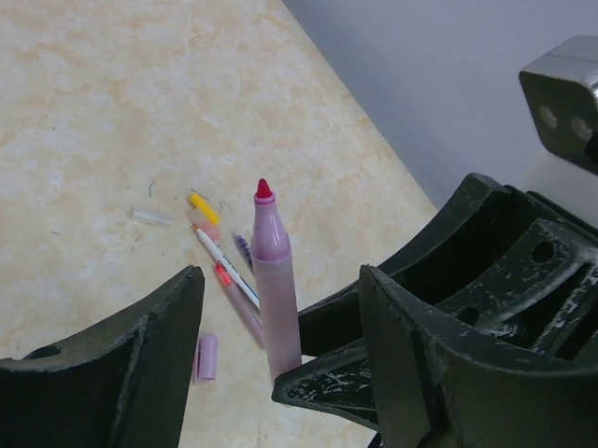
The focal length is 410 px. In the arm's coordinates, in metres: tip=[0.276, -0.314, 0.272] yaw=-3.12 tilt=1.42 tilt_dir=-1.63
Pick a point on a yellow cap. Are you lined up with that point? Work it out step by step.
Yellow cap: pixel (198, 201)
Where the gripper would land, going straight down: (280, 276)
Error right in the image ≈ 0.030 m (as if seen from straight overhead; perspective puts the point's pixel left of the landing spot)
Error up in the image ≈ 0.184 m
Image right, in the arm's axes = (cos(yaw), sin(yaw)) = (cos(-3.12), sin(-3.12)) = (-1.000, -0.022)
Image up, in the arm's axes = (-sin(yaw), cos(yaw)) = (0.022, -1.000)
Move = error right × image right + error up × image up = 0.030 × (-1.000, -0.022) + 0.184 × (0.022, -1.000) = (-0.026, -0.185) m
Goal = tip + move = (0.276, -0.314) + (-0.026, -0.185) = (0.250, -0.499) m
Length of the move = √((-0.026)² + (-0.185)²) = 0.187 m
Lined up (within 0.02 m)? 0.187 ≥ 0.02, so no
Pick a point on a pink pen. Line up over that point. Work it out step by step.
Pink pen: pixel (272, 257)
Where the gripper would land, going straight down: (280, 276)
Error right in the image ≈ -0.009 m
Error up in the image ≈ 0.001 m
Image right, in the arm's axes = (cos(yaw), sin(yaw)) = (cos(-3.12), sin(-3.12)) = (-1.000, -0.022)
Image up, in the arm's axes = (-sin(yaw), cos(yaw)) = (0.022, -1.000)
Move = error right × image right + error up × image up = -0.009 × (-1.000, -0.022) + 0.001 × (0.022, -1.000) = (0.009, -0.001) m
Goal = tip + move = (0.276, -0.314) + (0.009, -0.001) = (0.285, -0.315) m
Length of the move = √(0.009² + (-0.001)²) = 0.009 m
Lined up before moving (within 0.02 m)? 0.009 < 0.02, so yes
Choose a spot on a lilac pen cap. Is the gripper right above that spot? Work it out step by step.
Lilac pen cap: pixel (208, 341)
Where the gripper would land, going straight down: (280, 276)
Error right in the image ≈ 0.060 m (as if seen from straight overhead; perspective puts the point's pixel left of the landing spot)
Error up in the image ≈ 0.040 m (as if seen from straight overhead; perspective puts the point's pixel below the landing spot)
Image right, in the arm's axes = (cos(yaw), sin(yaw)) = (cos(-3.12), sin(-3.12)) = (-1.000, -0.022)
Image up, in the arm's axes = (-sin(yaw), cos(yaw)) = (0.022, -1.000)
Move = error right × image right + error up × image up = 0.060 × (-1.000, -0.022) + 0.040 × (0.022, -1.000) = (-0.059, -0.041) m
Goal = tip + move = (0.276, -0.314) + (-0.059, -0.041) = (0.217, -0.355) m
Length of the move = √((-0.059)² + (-0.041)²) = 0.072 m
Lined up (within 0.02 m)? 0.072 ≥ 0.02, so no
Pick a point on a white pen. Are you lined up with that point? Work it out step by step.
White pen: pixel (217, 254)
Where the gripper would land, going straight down: (280, 276)
Error right in the image ≈ 0.058 m (as if seen from straight overhead; perspective puts the point's pixel left of the landing spot)
Error up in the image ≈ 0.129 m
Image right, in the arm's axes = (cos(yaw), sin(yaw)) = (cos(-3.12), sin(-3.12)) = (-1.000, -0.022)
Image up, in the arm's axes = (-sin(yaw), cos(yaw)) = (0.022, -1.000)
Move = error right × image right + error up × image up = 0.058 × (-1.000, -0.022) + 0.129 × (0.022, -1.000) = (-0.055, -0.130) m
Goal = tip + move = (0.276, -0.314) + (-0.055, -0.130) = (0.221, -0.444) m
Length of the move = √((-0.055)² + (-0.130)²) = 0.141 m
Lined up (within 0.02 m)? 0.141 ≥ 0.02, so no
